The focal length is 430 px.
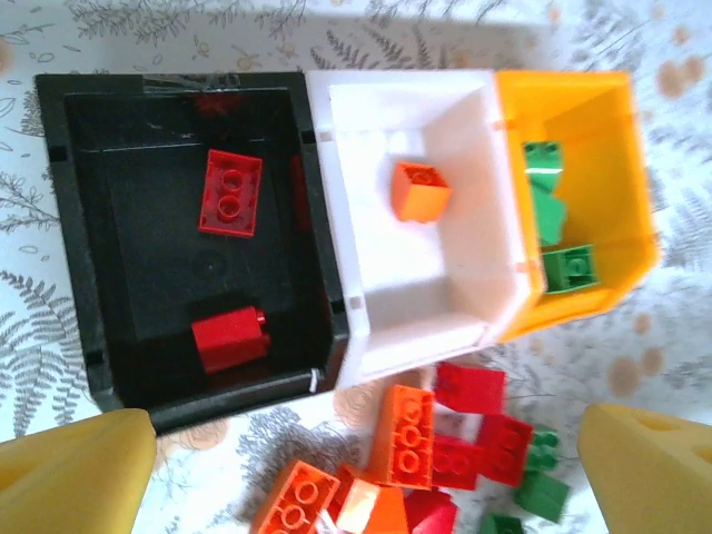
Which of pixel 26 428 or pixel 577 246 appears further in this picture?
pixel 577 246

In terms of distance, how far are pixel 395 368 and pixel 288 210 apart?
123mm

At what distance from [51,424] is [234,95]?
0.691 feet

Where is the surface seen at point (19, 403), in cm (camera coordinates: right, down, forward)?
(-19.0, 7.6, 23.9)

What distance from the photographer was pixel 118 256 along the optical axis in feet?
0.816

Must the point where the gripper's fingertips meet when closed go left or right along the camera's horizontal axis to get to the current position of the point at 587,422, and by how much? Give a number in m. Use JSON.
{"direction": "right", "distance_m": 0.047}

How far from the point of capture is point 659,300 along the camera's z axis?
422 millimetres

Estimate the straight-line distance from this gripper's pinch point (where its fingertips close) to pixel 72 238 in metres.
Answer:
0.161

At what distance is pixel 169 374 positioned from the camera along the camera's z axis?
264 millimetres

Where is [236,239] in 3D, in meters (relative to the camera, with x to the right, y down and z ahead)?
(-0.080, -0.018, 0.282)

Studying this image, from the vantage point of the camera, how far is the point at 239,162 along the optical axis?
264 mm

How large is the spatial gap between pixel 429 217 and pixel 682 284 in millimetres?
305

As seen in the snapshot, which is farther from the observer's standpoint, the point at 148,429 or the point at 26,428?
the point at 26,428

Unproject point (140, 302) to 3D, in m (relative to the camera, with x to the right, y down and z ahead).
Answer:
(-0.132, 0.021, 0.260)

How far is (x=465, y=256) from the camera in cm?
31.0

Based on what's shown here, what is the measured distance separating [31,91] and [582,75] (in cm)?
34.6

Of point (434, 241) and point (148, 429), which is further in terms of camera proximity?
point (434, 241)

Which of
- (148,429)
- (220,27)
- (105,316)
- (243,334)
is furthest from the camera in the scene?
(220,27)

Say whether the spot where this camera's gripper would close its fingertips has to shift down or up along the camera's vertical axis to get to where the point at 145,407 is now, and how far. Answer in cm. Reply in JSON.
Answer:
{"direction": "down", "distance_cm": 3.9}

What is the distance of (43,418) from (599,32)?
538mm

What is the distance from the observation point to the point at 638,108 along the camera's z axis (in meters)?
0.423

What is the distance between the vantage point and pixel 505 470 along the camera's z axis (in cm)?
32.6

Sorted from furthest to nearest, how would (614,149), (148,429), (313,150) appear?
(614,149)
(313,150)
(148,429)

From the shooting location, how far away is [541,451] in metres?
0.339

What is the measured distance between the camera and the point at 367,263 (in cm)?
31.4

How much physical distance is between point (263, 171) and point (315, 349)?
122 mm

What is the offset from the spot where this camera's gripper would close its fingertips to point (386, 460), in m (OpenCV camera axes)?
(0.016, 0.092, 0.190)
